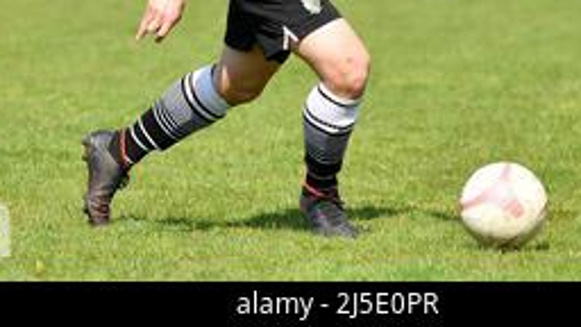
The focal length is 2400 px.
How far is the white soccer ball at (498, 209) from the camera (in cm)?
797.3
